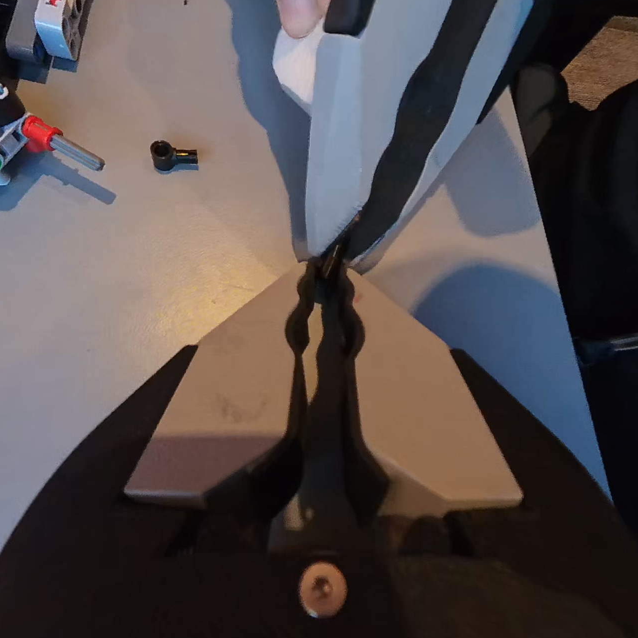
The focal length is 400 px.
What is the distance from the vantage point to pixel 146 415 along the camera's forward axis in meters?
0.079

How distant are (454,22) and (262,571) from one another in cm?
14.6

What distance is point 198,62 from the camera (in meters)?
0.162

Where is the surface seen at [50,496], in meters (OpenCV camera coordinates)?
(-0.043, 0.028, 0.066)

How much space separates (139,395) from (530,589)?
73 millimetres

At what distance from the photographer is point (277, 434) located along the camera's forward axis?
0.075m

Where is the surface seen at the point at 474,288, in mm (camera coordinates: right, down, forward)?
(67, -13, 172)

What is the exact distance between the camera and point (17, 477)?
120mm

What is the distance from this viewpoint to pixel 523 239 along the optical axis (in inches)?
7.23

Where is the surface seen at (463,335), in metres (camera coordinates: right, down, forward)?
(0.060, 0.006, 0.166)

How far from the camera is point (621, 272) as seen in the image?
0.219 m

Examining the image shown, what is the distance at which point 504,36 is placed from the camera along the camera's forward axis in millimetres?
125

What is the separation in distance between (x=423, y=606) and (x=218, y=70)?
0.609ft

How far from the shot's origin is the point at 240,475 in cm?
6.8

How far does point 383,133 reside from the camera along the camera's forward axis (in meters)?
0.116
